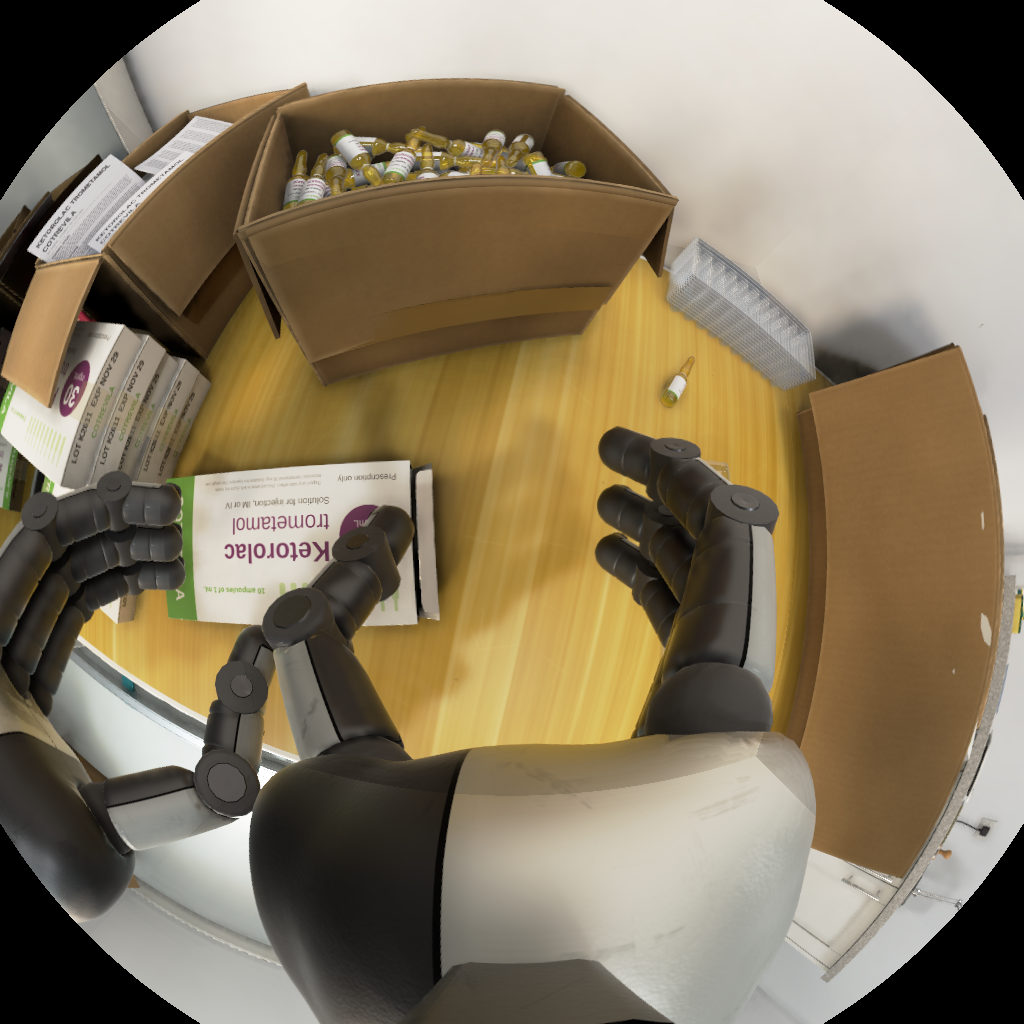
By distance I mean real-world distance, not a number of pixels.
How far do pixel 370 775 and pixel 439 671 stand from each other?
14.6 cm

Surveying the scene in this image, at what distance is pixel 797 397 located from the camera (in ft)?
0.84

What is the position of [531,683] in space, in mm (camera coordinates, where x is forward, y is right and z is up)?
(179, 10, -92)

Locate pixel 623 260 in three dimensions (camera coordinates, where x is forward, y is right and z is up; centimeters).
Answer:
(13.2, 5.1, 11.5)

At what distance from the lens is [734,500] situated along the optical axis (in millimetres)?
71

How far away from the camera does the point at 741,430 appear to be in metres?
0.23

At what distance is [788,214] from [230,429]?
0.40 meters

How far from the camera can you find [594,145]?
0.11 meters

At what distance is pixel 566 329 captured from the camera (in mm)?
198

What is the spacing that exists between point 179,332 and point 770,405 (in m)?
0.42

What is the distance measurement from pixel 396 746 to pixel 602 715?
6.42 inches

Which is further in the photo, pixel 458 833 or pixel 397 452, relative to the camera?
pixel 397 452

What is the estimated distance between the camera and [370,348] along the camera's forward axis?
0.516 feet

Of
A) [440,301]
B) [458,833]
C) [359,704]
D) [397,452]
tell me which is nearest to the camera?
[458,833]

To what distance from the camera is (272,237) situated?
2.69 inches

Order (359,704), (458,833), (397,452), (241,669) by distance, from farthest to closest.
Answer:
(397,452) → (241,669) → (359,704) → (458,833)

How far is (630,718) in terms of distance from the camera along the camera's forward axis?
0.19 meters

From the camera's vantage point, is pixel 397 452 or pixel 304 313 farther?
pixel 397 452

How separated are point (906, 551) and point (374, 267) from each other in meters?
0.33

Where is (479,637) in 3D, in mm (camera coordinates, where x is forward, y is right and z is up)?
(176, -17, -64)

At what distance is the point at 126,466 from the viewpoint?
0.11 meters

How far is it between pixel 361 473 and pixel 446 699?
0.12 meters

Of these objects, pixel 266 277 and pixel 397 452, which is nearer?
pixel 266 277
